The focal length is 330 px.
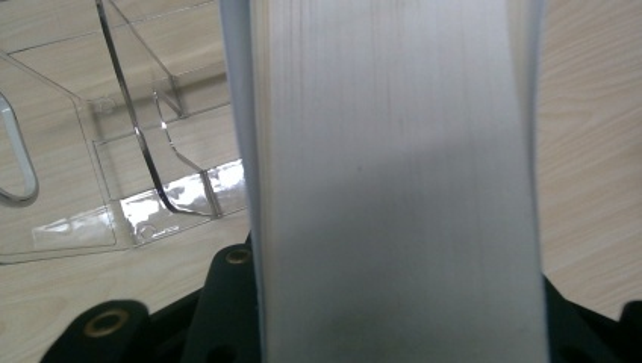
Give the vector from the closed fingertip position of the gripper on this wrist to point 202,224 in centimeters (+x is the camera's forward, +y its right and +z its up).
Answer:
(18.2, -11.7, -3.1)

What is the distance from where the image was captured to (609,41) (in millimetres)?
364

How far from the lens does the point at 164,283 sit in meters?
0.285

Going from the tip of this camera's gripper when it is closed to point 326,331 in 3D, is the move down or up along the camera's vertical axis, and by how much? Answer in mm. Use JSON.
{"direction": "down", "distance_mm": 20}

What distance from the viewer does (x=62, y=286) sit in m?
0.277

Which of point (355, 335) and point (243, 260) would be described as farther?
point (243, 260)

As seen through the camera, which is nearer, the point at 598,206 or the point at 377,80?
the point at 377,80

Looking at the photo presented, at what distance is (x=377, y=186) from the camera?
6.0 centimetres

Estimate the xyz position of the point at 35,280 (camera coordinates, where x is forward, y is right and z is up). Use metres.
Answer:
(0.275, -0.241, -0.083)

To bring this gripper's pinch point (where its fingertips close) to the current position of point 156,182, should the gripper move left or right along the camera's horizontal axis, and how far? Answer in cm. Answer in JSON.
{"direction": "left", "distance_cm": 10.1}

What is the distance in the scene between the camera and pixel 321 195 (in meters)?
0.060

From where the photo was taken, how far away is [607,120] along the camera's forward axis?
35.2 cm

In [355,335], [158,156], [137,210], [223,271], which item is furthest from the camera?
[137,210]

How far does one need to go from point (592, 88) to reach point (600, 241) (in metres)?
0.165

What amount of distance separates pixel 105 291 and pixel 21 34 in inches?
9.54

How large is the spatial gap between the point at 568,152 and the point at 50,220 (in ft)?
1.648

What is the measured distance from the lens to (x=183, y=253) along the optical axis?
291mm

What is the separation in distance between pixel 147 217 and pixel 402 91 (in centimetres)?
29.0

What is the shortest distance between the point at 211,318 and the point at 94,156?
295 millimetres

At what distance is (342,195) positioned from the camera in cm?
6.0

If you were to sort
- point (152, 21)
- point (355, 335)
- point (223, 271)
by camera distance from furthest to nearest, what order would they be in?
point (152, 21) > point (223, 271) > point (355, 335)

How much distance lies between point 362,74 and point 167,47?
31.9 centimetres

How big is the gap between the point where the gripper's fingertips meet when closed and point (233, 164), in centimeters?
21.4

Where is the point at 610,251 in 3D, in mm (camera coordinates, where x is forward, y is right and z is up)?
(333, 296, -72)

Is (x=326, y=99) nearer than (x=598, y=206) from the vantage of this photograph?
Yes

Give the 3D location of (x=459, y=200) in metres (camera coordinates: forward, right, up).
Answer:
(0.060, 0.025, -0.003)

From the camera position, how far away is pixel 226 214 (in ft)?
0.980
